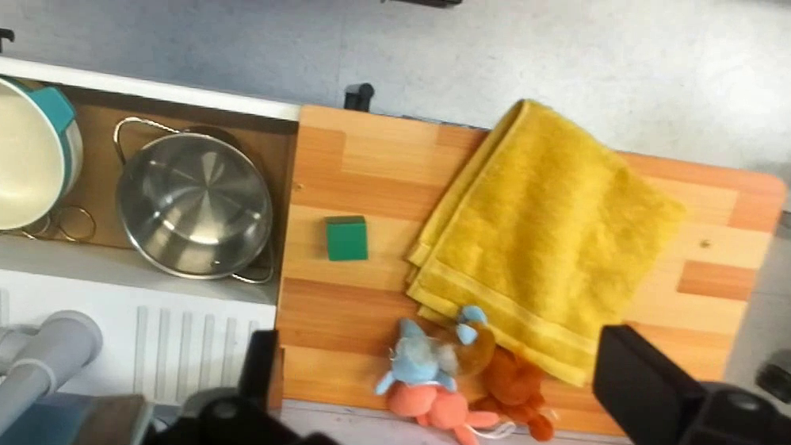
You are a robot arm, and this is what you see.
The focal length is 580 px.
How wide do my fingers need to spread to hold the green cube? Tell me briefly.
Looks like 0.033 m.
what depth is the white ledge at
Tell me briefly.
Somewhere near 0.480 m.
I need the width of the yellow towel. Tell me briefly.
I'd put it at 0.173 m.
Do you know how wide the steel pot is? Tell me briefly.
Something like 0.127 m.
